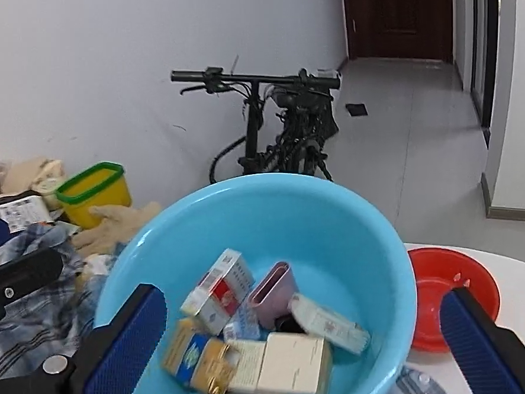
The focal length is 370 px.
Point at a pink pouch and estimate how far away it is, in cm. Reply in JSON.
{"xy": [270, 297], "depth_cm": 36.6}
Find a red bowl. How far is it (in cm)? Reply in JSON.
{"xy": [441, 271], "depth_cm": 44.9}
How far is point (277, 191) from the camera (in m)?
0.41
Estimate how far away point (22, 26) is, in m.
0.65
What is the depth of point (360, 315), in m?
0.38
